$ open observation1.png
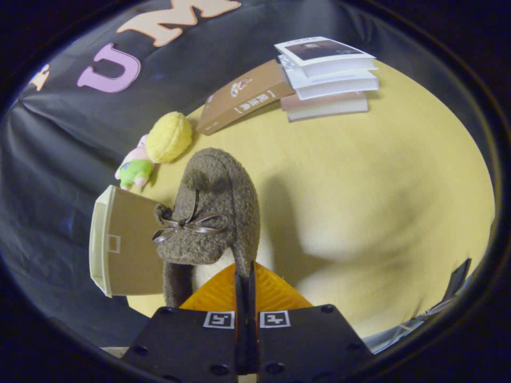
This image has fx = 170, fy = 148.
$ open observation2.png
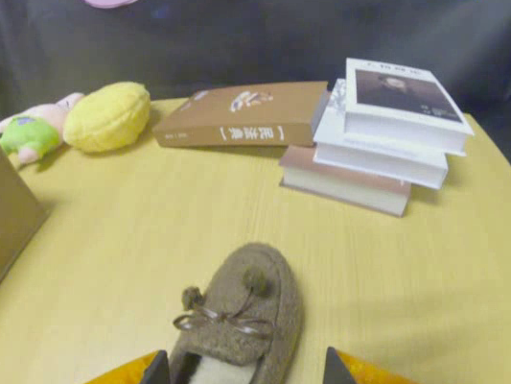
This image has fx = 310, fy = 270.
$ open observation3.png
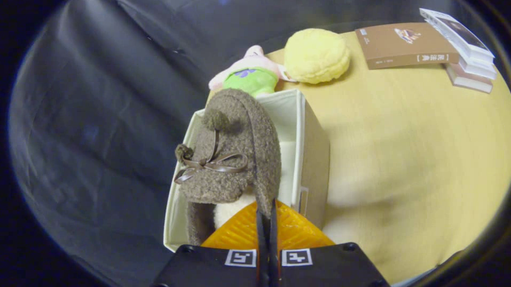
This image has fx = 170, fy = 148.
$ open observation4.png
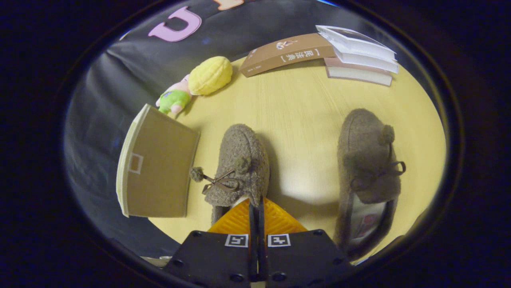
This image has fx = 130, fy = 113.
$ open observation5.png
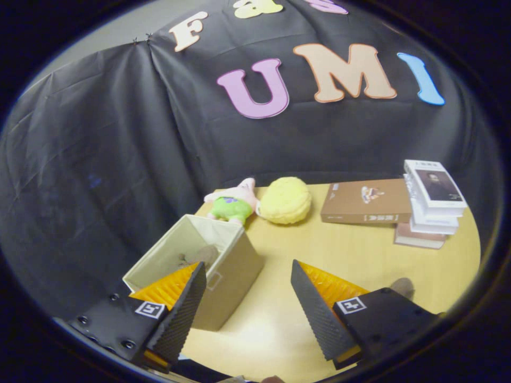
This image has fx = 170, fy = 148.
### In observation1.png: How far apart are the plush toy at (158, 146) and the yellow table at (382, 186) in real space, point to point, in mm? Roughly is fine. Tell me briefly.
Roughly 510 mm in a straight line.

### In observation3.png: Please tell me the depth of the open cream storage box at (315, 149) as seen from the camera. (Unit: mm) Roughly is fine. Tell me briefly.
Maybe 211 mm.

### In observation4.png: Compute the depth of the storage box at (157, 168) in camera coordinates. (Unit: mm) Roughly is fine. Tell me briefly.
Looks like 211 mm.

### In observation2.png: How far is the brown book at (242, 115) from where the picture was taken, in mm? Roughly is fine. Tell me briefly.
Its depth is about 455 mm.

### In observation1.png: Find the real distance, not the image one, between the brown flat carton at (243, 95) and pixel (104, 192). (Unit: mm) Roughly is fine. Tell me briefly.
Roughly 427 mm.

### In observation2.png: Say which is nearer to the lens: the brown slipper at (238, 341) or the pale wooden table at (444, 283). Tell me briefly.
The brown slipper is closest.

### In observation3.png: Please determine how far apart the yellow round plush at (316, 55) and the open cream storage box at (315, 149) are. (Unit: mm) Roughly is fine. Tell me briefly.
It comes to 236 mm.

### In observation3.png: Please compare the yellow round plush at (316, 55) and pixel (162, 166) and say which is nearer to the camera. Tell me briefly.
The yellow round plush at (316, 55) is nearer the lens.

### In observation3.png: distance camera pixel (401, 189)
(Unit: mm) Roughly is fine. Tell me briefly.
Maybe 213 mm.

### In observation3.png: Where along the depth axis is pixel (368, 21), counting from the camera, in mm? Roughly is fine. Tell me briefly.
Depth: 379 mm.

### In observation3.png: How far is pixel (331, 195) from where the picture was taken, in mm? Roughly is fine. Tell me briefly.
Depth: 283 mm.

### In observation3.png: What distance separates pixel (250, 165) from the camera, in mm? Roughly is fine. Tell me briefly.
139 mm from the camera.

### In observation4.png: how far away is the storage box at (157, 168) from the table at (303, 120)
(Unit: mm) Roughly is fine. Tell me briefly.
approx 311 mm

